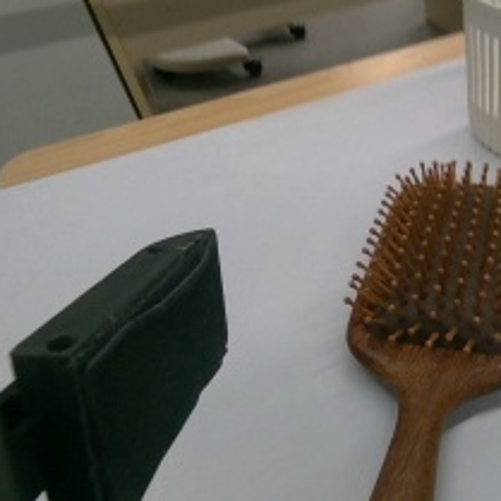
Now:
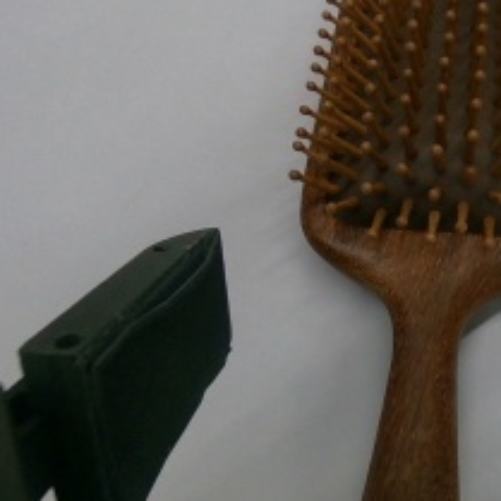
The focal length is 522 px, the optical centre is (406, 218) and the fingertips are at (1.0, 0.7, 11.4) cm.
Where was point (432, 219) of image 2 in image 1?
[432, 337]
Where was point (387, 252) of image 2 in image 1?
[400, 358]
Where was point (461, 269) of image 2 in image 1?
[449, 371]
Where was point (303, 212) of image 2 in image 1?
[349, 328]
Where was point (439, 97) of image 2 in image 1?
[442, 257]
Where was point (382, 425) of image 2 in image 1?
[382, 470]
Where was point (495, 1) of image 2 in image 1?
[486, 208]
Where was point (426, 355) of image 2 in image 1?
[419, 423]
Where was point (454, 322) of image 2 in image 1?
[440, 406]
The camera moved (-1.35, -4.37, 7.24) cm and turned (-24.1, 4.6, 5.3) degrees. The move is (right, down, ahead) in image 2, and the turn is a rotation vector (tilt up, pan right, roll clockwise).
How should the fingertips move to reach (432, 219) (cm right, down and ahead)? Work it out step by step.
In image 1: (432, 337)
Lens distortion: small
Without the rotation = (432, 337) rotated by (24.1, -4.6, -5.3) degrees = (390, 113)
Disparity in y = 113 − 219 = -106 px
Pixels from centre = 113 − 218 = -105 px
Depth = (focal length × move down − pixels from centre × move ahead) ÷ disparity = (522 × (-4.37) − (-105) × 7.24) ÷ (-106) = (-2281.14 − (-760.2)) ÷ (-106) = -1520.94 ÷ (-106) = 14.3 cm
Right of the camera = (x − centre x) × depth ÷ focal length = (432 − 406) × 14.3 ÷ 522 = 0.7 cm
Down from the camera = (y − centre y) × depth ÷ focal length = (219 − 218) × 14.3 ÷ 522 = 0.0 cm
From the fingertips = (right, down, depth) − fingertips = (0.7, 0.0, 14.3) − (1.0, 0.7, 11.4) = (-0.3, -0.7, 2.9) cm
Between the fingers? no
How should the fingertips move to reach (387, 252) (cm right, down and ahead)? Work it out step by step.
In image 1: (400, 358)
Lens distortion: small
Without the rotation = (400, 358) rotated by (24.1, -4.6, -5.3) degrees = (361, 137)
Disparity in y = 137 − 252 = -115 px
Pixels from centre = 137 − 218 = -81 px
Depth = (focal length × move down − pixels from centre × move ahead) ÷ disparity = (522 × (-4.37) − (-81) × 7.24) ÷ (-115) = (-2281.14 − (-586.44)) ÷ (-115) = -1694.7 ÷ (-115) = 14.7 cm
Right of the camera = (x − centre x) × depth ÷ focal length = (387 − 406) × 14.7 ÷ 522 = -0.5 cm
Down from the camera = (y − centre y) × depth ÷ focal length = (252 − 218) × 14.7 ÷ 522 = 1.0 cm
From the fingertips = (right, down, depth) − fingertips = (-0.5, 1.0, 14.7) − (1.0, 0.7, 11.4) = (-1.5, 0.3, 3.3) cm
Between the fingers? no
